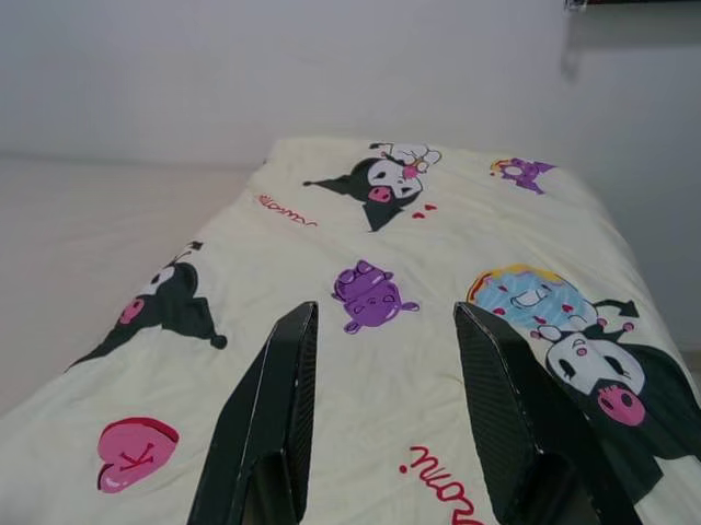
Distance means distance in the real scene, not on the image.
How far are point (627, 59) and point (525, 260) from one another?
0.484 meters

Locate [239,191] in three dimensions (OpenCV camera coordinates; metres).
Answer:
(-0.230, -0.137, 0.930)

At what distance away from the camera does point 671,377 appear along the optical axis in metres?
0.435

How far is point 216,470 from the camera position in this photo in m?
0.066

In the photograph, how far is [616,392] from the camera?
42.3cm

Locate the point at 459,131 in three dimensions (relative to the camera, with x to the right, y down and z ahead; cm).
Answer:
(21.5, -24.8, 88.1)

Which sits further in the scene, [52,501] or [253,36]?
[253,36]

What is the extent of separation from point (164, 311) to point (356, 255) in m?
0.261

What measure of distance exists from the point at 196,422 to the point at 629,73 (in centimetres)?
89.1

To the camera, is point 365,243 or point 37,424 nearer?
point 37,424

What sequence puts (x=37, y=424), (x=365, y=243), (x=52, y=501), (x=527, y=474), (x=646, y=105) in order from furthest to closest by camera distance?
(x=646, y=105), (x=365, y=243), (x=37, y=424), (x=52, y=501), (x=527, y=474)

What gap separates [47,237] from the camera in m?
0.841

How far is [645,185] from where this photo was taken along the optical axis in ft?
2.853

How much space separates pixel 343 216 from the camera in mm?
736

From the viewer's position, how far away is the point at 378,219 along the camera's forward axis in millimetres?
723

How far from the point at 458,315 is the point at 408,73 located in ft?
2.715

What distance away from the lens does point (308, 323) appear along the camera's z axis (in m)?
0.097

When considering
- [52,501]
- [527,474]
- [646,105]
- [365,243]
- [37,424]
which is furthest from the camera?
[646,105]

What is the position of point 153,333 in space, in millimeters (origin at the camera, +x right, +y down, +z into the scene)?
(-234, 90, 533)

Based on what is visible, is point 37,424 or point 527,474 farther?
point 37,424

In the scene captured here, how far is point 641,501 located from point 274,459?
0.400 m

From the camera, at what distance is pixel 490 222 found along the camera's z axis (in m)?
0.674

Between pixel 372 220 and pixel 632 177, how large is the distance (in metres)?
0.542
